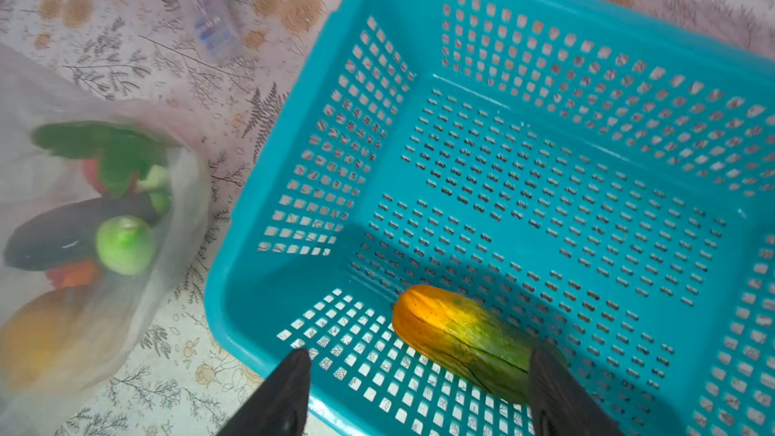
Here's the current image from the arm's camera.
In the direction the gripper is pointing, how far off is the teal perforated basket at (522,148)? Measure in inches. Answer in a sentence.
That'd be 8.0 inches.
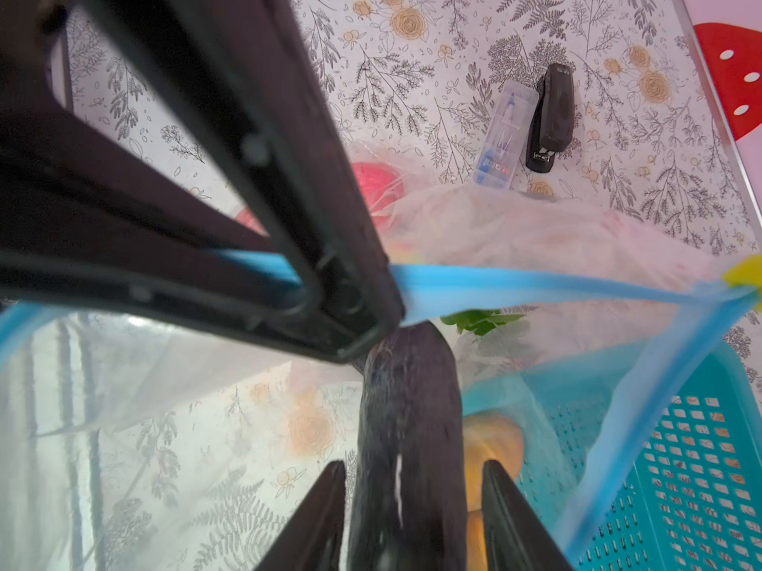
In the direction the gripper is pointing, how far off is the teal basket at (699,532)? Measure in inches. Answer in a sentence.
That'd be 4.1 inches.
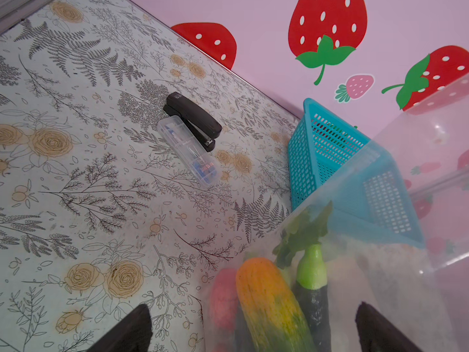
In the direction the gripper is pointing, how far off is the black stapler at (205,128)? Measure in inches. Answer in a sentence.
That'd be 12.2 inches.
